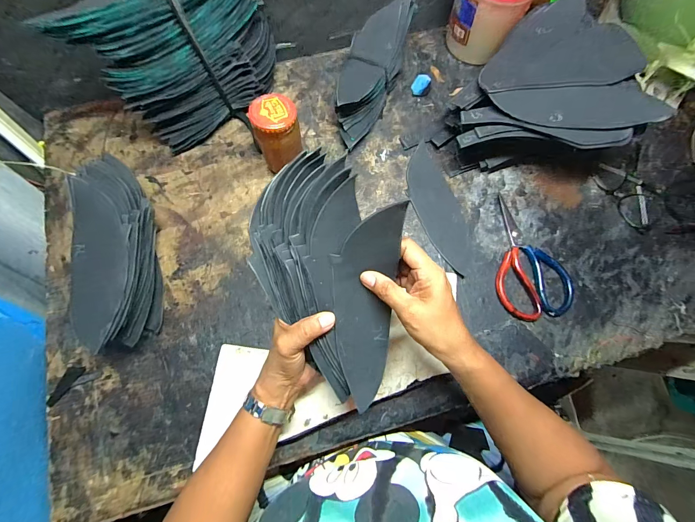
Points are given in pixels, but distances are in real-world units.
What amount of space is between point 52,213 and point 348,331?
1.670 feet

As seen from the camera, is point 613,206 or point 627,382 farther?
point 627,382

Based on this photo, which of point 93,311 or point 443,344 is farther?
point 93,311

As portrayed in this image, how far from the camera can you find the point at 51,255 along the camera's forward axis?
0.467 metres

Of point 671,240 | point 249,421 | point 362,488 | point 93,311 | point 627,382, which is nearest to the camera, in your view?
point 362,488

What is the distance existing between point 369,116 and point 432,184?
0.151 metres

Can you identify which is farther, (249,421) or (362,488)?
(249,421)

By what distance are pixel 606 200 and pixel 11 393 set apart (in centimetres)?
85.9

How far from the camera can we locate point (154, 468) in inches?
15.26

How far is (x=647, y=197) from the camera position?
0.499 metres

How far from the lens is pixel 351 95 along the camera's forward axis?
1.534 feet

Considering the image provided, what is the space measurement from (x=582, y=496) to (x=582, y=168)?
0.464 meters

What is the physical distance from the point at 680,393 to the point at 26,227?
181.5 centimetres

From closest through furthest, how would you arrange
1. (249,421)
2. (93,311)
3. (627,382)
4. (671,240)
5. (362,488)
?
(362,488), (249,421), (93,311), (671,240), (627,382)

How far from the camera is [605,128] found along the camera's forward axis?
410mm

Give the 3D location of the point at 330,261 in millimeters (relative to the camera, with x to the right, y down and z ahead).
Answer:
(-16, 0, 306)

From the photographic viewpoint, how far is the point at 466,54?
0.567 metres

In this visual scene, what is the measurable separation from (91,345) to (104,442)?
0.454 ft

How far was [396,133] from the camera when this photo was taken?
1.745 feet

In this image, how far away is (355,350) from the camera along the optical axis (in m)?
0.325

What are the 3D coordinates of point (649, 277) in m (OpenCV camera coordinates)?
(0.443, 0.024, 0.466)

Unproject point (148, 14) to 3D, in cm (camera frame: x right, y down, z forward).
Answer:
(-23.6, -29.2, 37.8)

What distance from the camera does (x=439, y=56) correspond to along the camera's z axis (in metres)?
0.582
